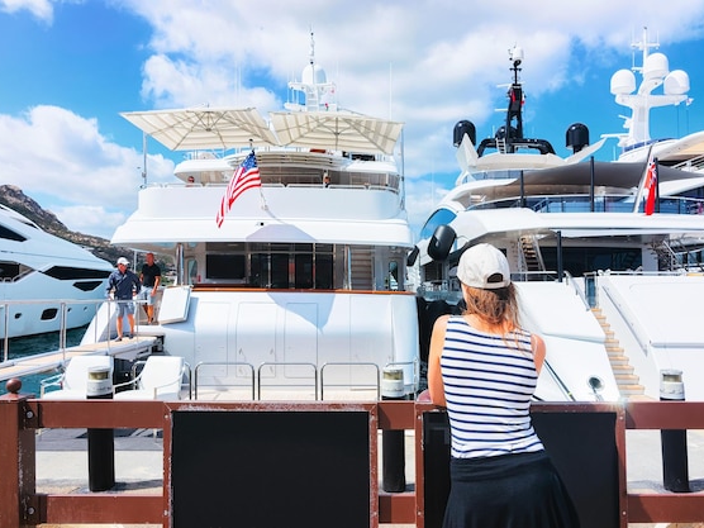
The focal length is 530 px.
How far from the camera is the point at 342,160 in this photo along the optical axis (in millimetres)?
15209

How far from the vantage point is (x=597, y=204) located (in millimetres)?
18615

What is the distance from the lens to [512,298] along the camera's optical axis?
2.28 m

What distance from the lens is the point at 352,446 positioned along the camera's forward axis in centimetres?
312

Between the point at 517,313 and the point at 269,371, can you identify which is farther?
the point at 269,371

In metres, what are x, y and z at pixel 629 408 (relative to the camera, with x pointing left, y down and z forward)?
(-1.70, 0.88, 3.25)

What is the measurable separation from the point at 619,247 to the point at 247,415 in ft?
63.0

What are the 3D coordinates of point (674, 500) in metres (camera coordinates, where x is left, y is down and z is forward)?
(-2.04, 1.50, 3.37)

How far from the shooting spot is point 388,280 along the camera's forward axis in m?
14.4

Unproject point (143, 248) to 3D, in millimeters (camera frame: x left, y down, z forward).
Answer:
(5240, -383, 13262)

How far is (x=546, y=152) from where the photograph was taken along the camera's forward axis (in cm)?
2879

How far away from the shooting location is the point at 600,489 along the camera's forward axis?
124 inches

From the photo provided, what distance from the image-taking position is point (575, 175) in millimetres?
21495

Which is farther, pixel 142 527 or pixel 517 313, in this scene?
pixel 142 527

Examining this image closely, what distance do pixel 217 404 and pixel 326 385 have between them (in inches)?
293

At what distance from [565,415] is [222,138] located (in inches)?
539

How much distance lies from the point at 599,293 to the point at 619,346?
133 cm

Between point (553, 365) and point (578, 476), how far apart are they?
8.34 metres

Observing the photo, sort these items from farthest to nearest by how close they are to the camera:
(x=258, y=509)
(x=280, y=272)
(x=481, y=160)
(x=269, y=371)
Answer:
(x=481, y=160), (x=280, y=272), (x=269, y=371), (x=258, y=509)

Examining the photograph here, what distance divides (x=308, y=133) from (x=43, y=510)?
1230 centimetres

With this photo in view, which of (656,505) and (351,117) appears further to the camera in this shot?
(351,117)

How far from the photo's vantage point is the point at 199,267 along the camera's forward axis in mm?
13400

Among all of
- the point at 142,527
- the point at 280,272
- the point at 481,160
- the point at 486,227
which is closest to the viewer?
the point at 142,527
